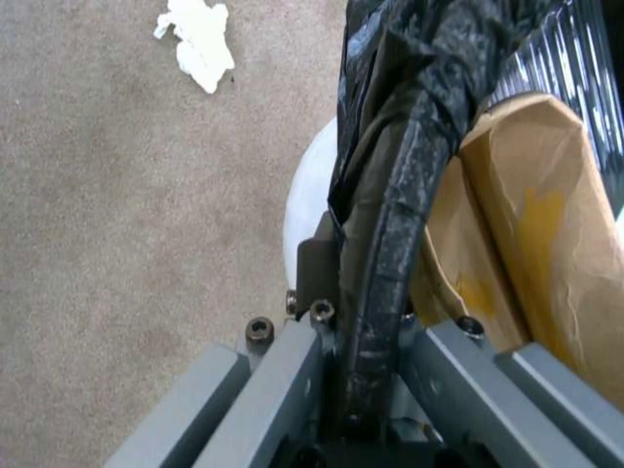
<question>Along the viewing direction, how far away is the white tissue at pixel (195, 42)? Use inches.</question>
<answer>17.1</answer>
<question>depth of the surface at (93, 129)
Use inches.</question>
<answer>14.7</answer>
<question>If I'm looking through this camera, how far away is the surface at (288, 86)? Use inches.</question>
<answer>20.6</answer>
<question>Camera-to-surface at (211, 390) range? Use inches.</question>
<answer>2.8</answer>
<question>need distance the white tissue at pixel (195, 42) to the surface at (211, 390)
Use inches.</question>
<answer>17.6</answer>
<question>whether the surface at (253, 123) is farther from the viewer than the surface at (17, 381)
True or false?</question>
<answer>True.</answer>
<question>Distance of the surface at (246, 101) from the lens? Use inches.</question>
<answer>19.0</answer>
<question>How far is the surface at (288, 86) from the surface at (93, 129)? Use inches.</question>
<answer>11.1</answer>
